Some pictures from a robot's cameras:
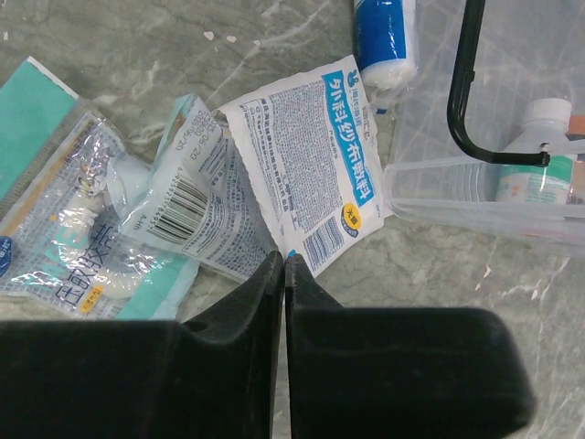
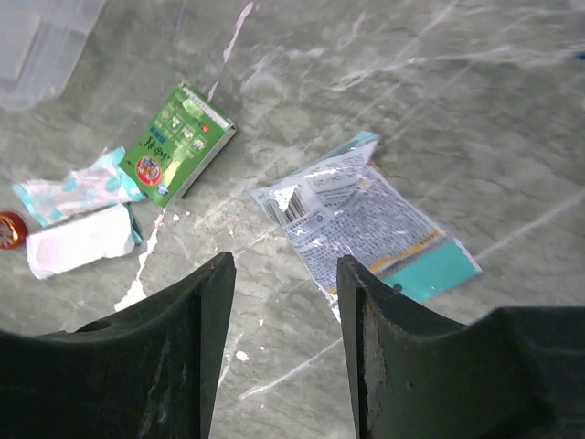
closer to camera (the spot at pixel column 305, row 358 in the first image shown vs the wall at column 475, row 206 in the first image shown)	spot at pixel column 305, row 358 in the first image shown
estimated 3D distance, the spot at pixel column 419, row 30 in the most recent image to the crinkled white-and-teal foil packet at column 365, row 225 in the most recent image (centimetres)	9.6
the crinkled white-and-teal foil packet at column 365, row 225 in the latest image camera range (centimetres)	19.0
